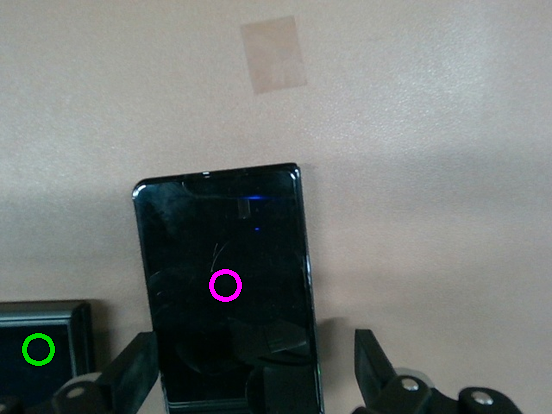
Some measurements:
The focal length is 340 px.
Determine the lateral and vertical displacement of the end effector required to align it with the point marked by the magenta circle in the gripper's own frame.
12 mm left / 33 mm up
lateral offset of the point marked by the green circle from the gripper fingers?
91 mm left
